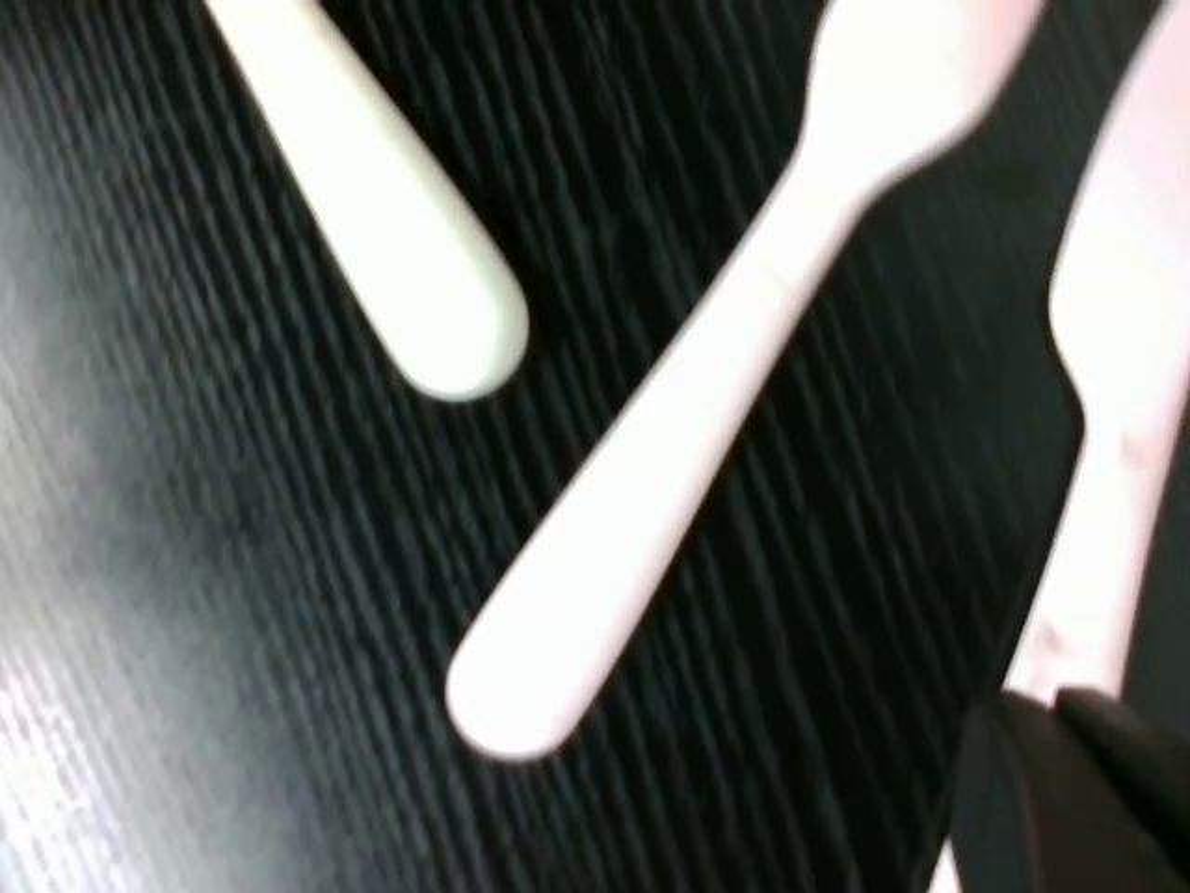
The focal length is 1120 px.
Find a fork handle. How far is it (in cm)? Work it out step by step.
Position in the image: (534, 659)
Endpoints: (476, 747), (839, 191)
Apparent span = sqrt((839 - 476)^2 + (747 - 191)^2) = 664 px
Physical span ≈ 10.7 cm
Distance = focal length * physical span / apparent span = 1120 * 10.7 / 664 = 18.0 cm
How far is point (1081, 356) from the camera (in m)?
0.175
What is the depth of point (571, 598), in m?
0.185
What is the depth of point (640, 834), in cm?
19.0
